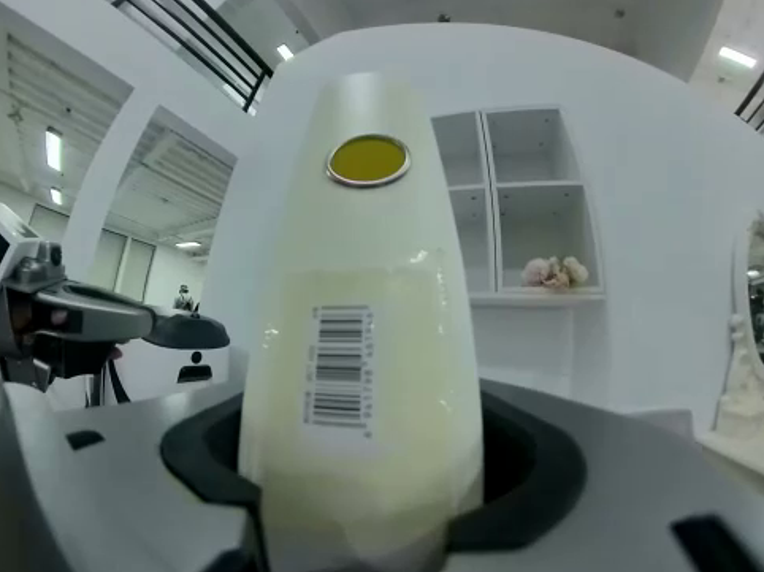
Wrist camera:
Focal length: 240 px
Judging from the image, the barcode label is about 33 mm long.
